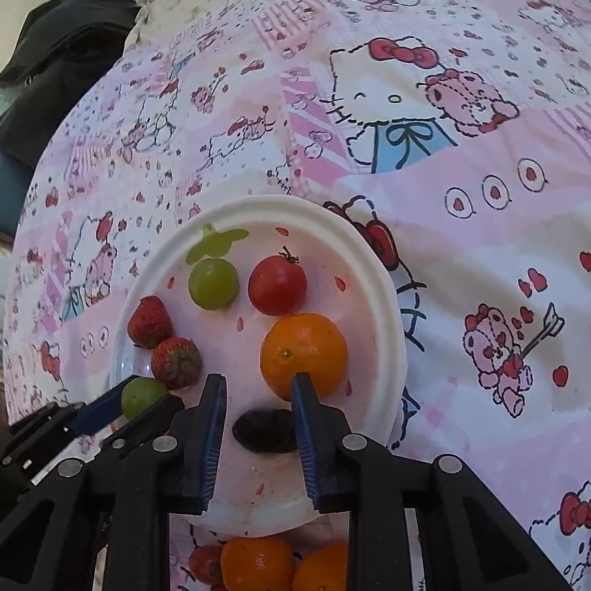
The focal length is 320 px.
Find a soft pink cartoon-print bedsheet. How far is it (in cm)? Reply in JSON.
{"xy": [490, 115], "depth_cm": 11.6}
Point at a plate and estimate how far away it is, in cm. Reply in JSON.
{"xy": [259, 496], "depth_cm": 15.0}
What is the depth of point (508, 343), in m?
0.11
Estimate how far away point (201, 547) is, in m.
0.15
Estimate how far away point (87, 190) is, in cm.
35.6
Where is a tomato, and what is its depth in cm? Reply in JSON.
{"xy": [276, 288], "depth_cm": 17.1}
